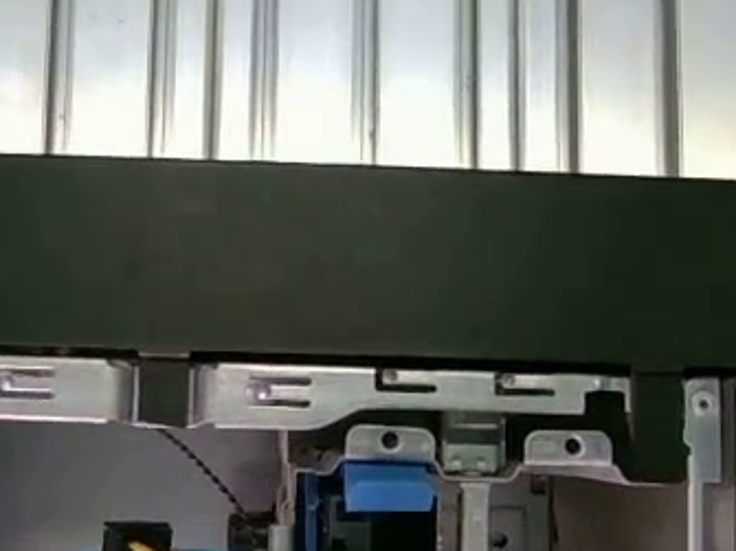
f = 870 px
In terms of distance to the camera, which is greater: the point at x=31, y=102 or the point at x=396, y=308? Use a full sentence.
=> Between the point at x=31, y=102 and the point at x=396, y=308, the greater distance from the camera belongs to the point at x=31, y=102.
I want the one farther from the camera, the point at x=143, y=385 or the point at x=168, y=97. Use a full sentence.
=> Between the point at x=143, y=385 and the point at x=168, y=97, the greater distance from the camera belongs to the point at x=168, y=97.
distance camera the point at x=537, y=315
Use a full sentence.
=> The depth of the point at x=537, y=315 is 0.16 m.
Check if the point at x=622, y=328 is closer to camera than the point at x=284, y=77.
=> yes
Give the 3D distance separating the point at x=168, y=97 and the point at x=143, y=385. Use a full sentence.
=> The distance from the point at x=168, y=97 to the point at x=143, y=385 is 0.21 m.
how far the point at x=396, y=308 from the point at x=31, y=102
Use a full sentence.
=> Measured in 3D, the distance from the point at x=396, y=308 to the point at x=31, y=102 is 0.23 m.
